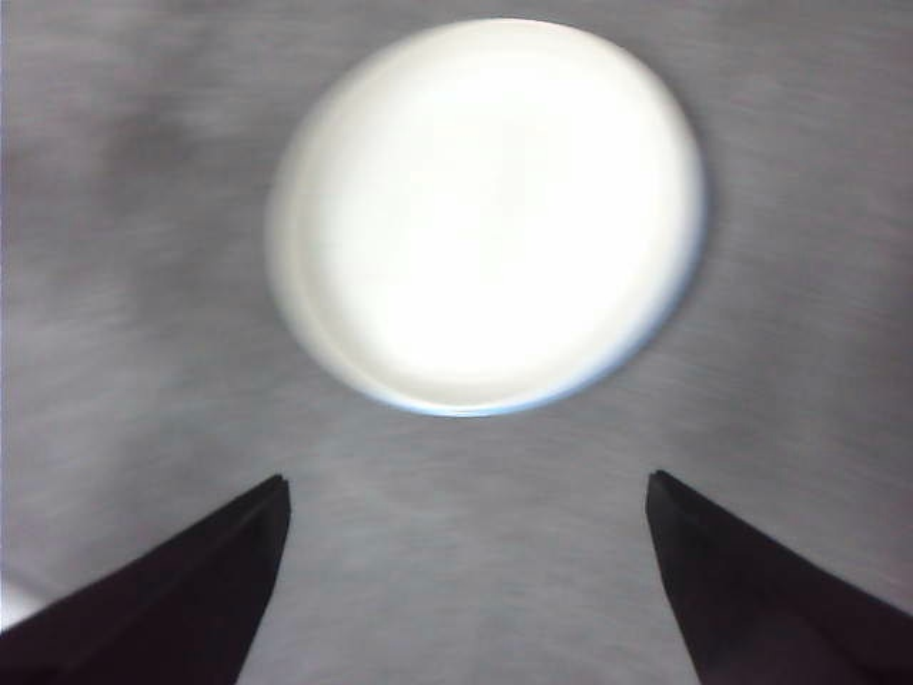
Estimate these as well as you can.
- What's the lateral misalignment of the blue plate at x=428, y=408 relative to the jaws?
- 1.9 centimetres to the left.
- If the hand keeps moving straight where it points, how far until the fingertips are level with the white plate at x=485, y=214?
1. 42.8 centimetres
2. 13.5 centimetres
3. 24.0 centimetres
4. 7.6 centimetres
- 3. 24.0 centimetres
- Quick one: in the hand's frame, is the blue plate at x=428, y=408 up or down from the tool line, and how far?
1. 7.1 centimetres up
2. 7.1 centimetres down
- 2. 7.1 centimetres down
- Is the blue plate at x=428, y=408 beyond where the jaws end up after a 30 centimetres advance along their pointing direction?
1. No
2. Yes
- 1. No
